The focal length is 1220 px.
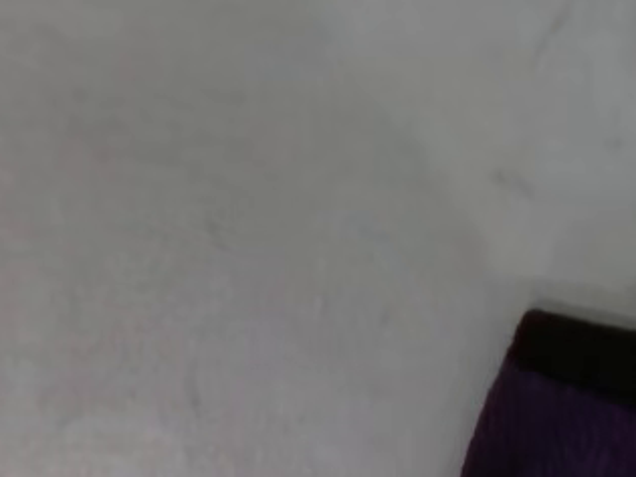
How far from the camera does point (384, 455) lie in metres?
0.202

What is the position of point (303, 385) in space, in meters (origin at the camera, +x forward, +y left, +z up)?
(0.202, 0.002, -0.024)

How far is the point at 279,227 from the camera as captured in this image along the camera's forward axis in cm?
20.1

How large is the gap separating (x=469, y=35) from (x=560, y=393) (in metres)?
0.062

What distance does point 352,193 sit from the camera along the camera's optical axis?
201 millimetres

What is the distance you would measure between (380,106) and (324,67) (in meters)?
0.011

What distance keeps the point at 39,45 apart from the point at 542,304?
0.093 m

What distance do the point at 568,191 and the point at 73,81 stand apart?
8.3 cm

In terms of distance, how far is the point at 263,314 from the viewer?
0.202 m

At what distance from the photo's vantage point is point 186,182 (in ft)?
0.661

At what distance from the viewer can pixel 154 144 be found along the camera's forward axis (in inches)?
7.94

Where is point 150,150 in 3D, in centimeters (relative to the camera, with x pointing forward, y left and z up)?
(20.2, 2.7, 1.4)

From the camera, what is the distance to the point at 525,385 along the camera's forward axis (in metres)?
0.206

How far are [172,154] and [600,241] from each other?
0.236 feet

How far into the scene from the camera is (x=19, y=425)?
203 mm

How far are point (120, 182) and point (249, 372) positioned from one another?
3.8 cm

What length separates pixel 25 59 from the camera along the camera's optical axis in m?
0.202

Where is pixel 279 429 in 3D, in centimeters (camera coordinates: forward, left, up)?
(20.2, 0.6, -3.1)
